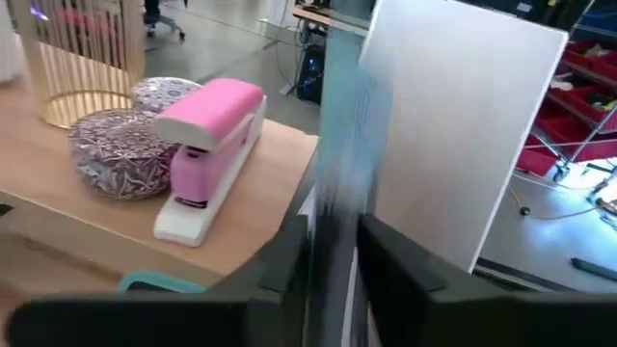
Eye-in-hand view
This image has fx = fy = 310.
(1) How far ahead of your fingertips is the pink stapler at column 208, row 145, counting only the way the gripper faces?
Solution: 0.054 m
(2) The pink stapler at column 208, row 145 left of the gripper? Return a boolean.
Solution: true
